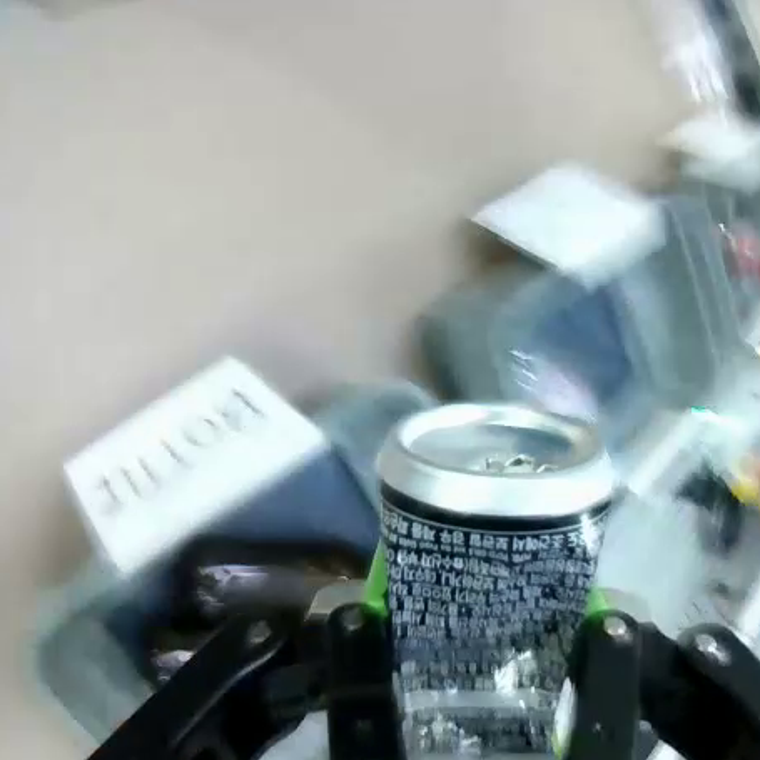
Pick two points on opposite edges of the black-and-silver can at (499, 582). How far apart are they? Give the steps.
Physical size ≈ 3.9 cm
Endpoints: (387, 585), (591, 581)
Size in pixels = sqrt((591 - 387)^2 + (585 - 581)^2) = 204 px
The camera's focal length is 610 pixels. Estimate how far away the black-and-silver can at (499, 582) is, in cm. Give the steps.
Depth = focal length * physical size / size in pixels = 610 * 3.9 / 204 = 11.7 cm
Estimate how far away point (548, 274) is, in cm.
42.7
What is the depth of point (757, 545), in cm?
114.3
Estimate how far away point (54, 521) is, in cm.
31.9
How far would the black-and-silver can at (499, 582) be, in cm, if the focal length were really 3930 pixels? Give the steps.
Depth = focal length * physical size / size in pixels = 3930 * 3.9 / 204 = 75.1 cm
